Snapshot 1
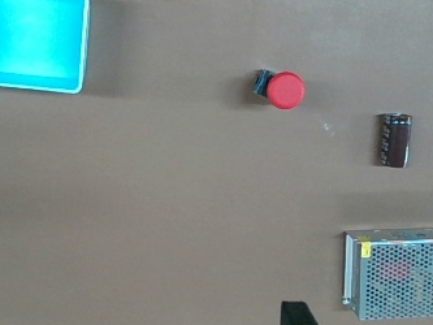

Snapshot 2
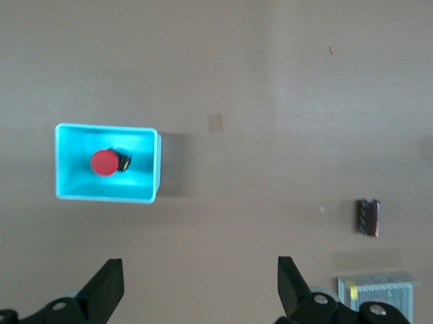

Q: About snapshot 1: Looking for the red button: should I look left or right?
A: right
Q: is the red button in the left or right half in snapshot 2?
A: left
